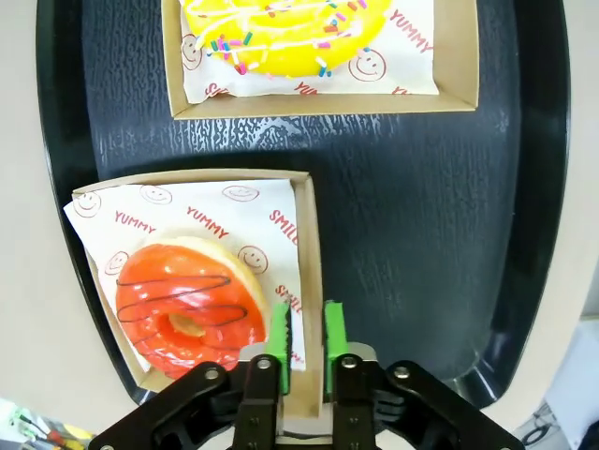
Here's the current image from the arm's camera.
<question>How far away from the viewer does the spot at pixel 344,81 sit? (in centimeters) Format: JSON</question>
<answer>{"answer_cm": 14.7}</answer>
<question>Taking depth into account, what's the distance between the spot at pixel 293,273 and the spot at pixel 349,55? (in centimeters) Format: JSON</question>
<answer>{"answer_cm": 10.2}</answer>
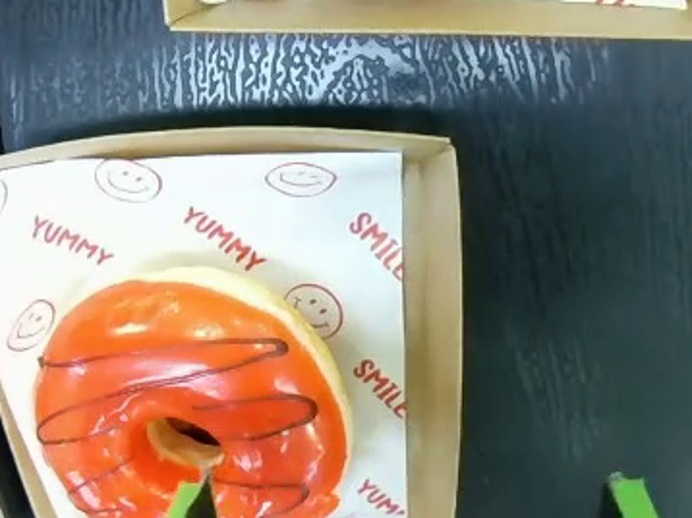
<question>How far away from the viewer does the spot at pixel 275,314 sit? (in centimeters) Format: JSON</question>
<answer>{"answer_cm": 16.7}</answer>
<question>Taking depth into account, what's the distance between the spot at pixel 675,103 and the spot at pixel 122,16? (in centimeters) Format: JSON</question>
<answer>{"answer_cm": 15.3}</answer>
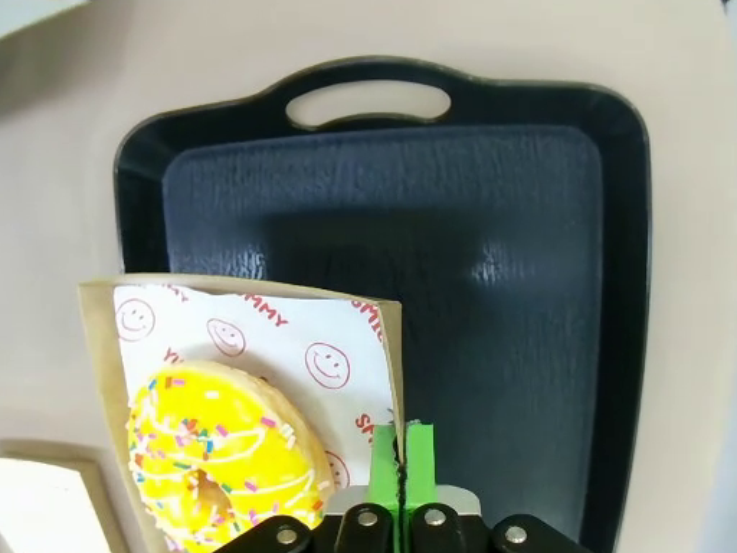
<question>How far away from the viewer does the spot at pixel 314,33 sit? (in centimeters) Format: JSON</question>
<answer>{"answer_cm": 27.5}</answer>
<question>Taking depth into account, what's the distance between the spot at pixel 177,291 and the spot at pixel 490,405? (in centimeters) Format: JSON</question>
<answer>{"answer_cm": 19.5}</answer>
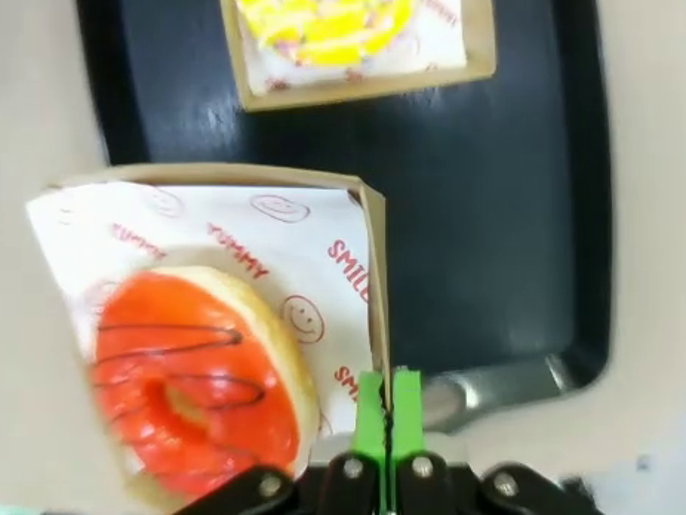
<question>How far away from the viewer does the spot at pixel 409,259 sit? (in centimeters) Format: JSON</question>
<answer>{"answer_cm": 32.6}</answer>
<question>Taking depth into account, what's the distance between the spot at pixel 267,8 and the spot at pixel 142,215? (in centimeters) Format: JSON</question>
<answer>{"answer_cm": 14.0}</answer>
